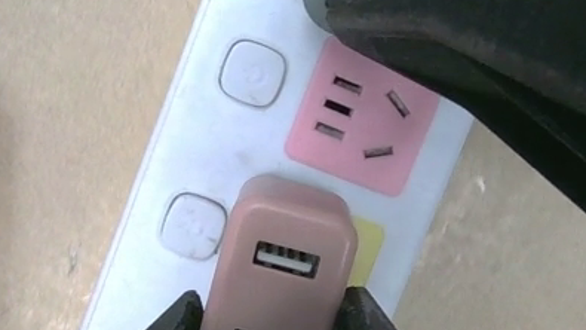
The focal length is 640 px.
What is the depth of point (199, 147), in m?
0.158
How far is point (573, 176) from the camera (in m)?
0.101
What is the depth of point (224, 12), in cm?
15.4
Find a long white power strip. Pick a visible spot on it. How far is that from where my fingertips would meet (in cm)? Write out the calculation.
Where the fingertips would meet: pixel (279, 290), depth ≈ 14.8 cm
Long white power strip: pixel (245, 82), depth ≈ 15.7 cm
Ahead = object depth − fingertip depth = 15.7 − 14.8 = 0.9 cm
Right of the fingertips ≈ -0.9 cm
Down from the fingertips ≈ -5.0 cm
Straight-line distance = √(ahead² + right² + down²) = √(0.9² + (-0.9)² + (-5.0)²) = 5.2 cm
